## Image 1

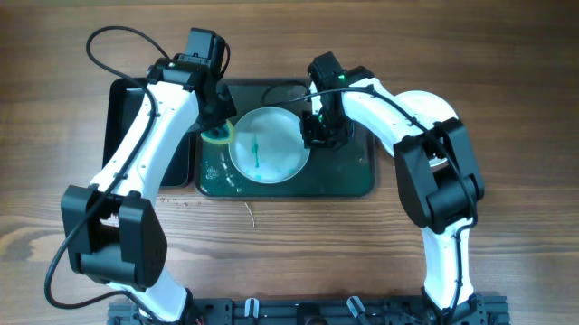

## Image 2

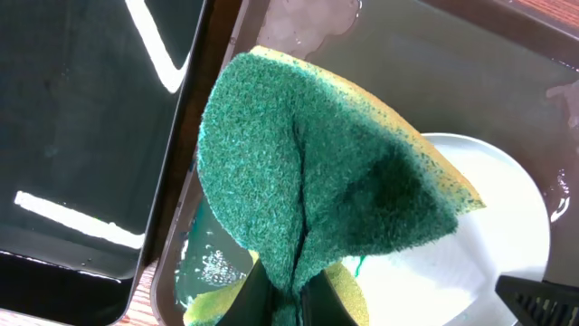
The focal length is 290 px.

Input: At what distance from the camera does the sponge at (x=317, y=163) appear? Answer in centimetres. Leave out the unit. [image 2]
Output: 8
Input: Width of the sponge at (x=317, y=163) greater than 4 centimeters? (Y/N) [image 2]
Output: Y
